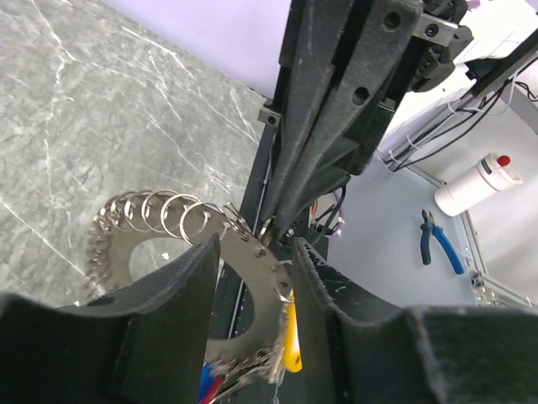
Query: If the gripper were to line up with the yellow key seen at [292, 353], would it shift left or right?
Result: Going by the photo, right.
Query: Estimate the camera's range to the yellow key seen at [292, 353].
Result: Roughly 17.6 cm.
